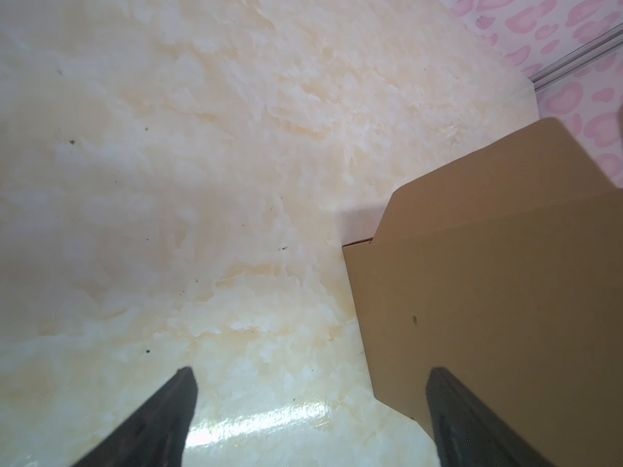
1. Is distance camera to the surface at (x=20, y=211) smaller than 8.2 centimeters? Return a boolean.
False
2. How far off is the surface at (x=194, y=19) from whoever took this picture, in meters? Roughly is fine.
Approximately 0.24 meters
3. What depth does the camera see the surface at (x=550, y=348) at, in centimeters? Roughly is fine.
Approximately 13 centimeters
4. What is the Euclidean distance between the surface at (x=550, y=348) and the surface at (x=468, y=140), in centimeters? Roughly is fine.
Approximately 41 centimeters
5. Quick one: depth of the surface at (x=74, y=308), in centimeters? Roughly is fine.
Approximately 17 centimeters
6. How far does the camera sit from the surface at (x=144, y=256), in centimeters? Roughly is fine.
Approximately 19 centimeters
